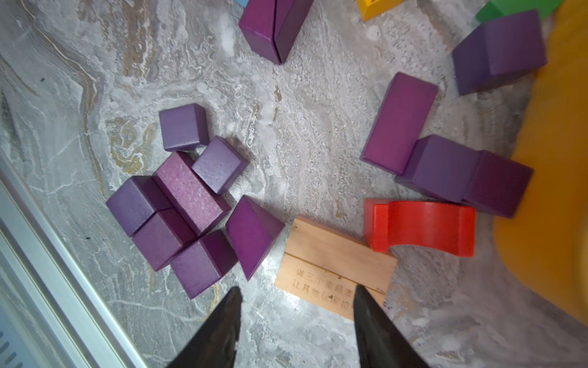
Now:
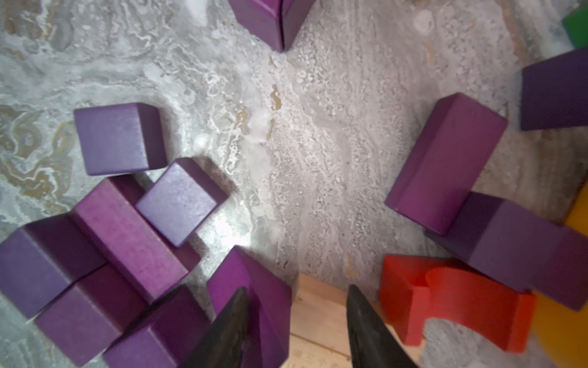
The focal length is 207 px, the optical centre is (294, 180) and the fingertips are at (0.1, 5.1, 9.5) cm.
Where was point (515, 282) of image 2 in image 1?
[452, 195]
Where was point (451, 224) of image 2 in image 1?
[406, 165]
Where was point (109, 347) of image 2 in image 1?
[174, 255]
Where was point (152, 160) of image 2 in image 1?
[201, 139]
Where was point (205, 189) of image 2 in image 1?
[234, 154]
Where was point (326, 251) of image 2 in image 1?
[319, 198]
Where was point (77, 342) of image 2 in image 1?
[156, 251]
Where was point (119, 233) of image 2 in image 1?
[180, 186]
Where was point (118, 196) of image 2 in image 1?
[180, 162]
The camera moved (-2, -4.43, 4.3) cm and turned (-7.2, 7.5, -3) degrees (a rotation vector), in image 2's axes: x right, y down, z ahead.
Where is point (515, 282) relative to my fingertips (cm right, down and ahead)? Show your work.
In image 1: (452, 195)
Lens distortion: small
Without the rotation = (452, 195) rotated by (7.2, -7.5, 3) degrees = (412, 176)
Shift in y = 176 − 282 = -106 px
Pixels from centre = 176 − 180 = -4 px
Depth = (focal length × move down − pixels from centre × move ahead) / shift = (207 × (-4.43) − (-4) × 4.3) / (-106) = (-917.01 − (-17.2)) / (-106) = -899.81 / (-106) = 8.5 cm
Right of the camera ≈ 9.1 cm
Down from the camera ≈ 3.9 cm
From the fingertips = (right, down, depth) − fingertips = (9.1, 3.9, 8.5) − (0.1, 5.1, 9.5) = (9.0, -1.2, -1.0) cm
Would closing now pinch that exact spot? no
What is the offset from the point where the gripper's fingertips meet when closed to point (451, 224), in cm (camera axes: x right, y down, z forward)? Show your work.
In image 1: (406, 165)
Lens distortion: small
Without the rotation = (406, 165) rotated by (7.2, -7.5, 3) degrees = (376, 145)
Shift in y = 145 − 224 = -79 px
Pixels from centre = 145 − 180 = -35 px
Depth = (focal length × move down − pixels from centre × move ahead) / shift = (207 × (-4.43) − (-35) × 4.3) / (-79) = (-917.01 − (-150.5)) / (-79) = -766.51 / (-79) = 9.7 cm
Right of the camera ≈ 7.4 cm
Down from the camera ≈ 1.9 cm
From the fingertips = (right, down, depth) − fingertips = (7.4, 1.9, 9.7) − (0.1, 5.1, 9.5) = (7.3, -3.2, 0.2) cm
Would closing now pinch that exact spot? no
